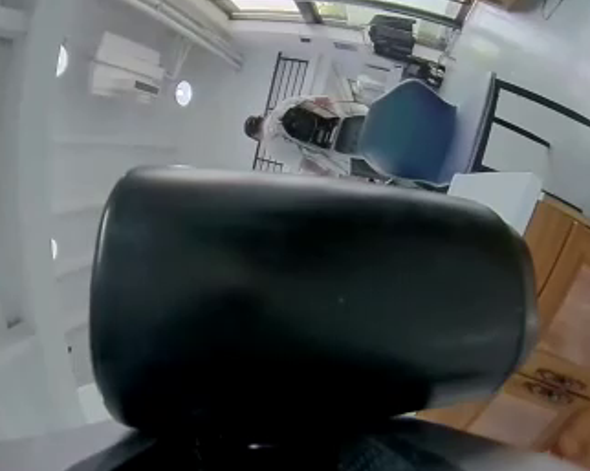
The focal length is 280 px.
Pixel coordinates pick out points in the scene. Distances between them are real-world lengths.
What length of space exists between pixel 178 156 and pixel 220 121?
1505 millimetres

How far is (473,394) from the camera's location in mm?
75

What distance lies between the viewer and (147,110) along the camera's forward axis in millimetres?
4973

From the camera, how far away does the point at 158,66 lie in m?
4.725

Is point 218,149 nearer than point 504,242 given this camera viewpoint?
No

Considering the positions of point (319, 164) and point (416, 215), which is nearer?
point (416, 215)

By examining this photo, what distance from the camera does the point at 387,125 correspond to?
121.6 cm

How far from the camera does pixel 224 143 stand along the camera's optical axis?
272.58 inches

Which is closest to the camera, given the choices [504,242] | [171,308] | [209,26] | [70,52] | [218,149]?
[171,308]

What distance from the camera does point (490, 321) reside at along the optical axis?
0.223ft

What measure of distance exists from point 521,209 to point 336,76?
650.5 centimetres

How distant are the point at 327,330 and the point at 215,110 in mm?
7492

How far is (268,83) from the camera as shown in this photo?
20.684 feet

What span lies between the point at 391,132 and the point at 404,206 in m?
1.281

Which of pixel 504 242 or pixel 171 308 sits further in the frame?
pixel 504 242

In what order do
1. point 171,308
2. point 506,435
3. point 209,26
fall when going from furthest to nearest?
1. point 209,26
2. point 506,435
3. point 171,308

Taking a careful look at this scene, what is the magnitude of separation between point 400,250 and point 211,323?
4.8cm

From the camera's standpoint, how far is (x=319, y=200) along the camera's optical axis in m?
0.071

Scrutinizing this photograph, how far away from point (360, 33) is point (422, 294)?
5.945 meters

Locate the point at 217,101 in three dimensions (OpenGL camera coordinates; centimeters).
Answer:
(-191.2, 343.8, -661.0)

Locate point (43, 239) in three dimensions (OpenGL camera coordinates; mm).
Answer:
(-1534, 21, -1312)

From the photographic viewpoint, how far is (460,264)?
0.069 metres

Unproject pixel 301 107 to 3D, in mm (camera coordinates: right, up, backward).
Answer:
(51, 857, -1794)
